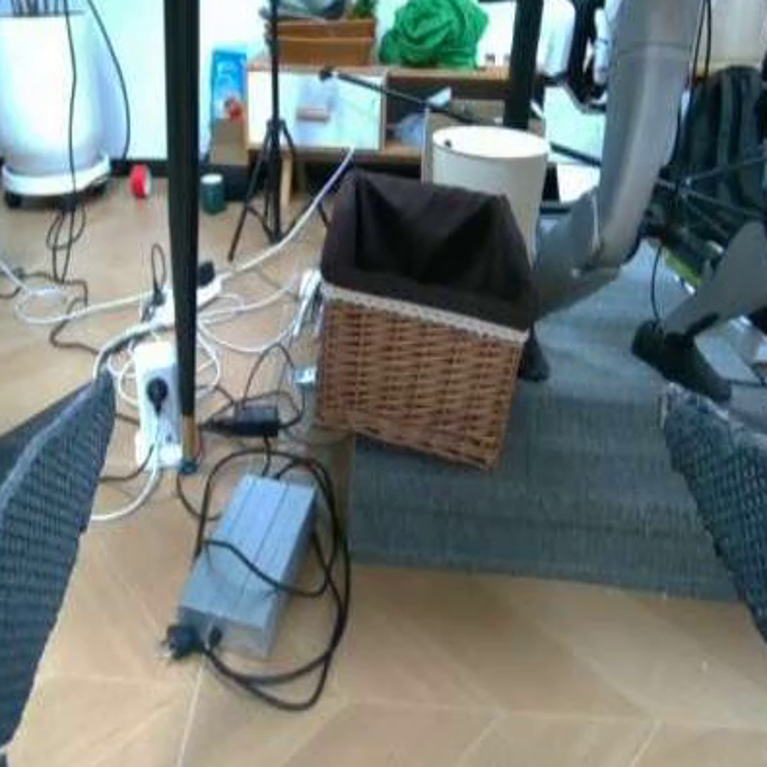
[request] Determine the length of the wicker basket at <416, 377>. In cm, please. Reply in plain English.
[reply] Looks like 29.6 cm.
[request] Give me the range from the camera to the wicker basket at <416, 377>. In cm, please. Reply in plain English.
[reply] It's about 95.3 cm away.
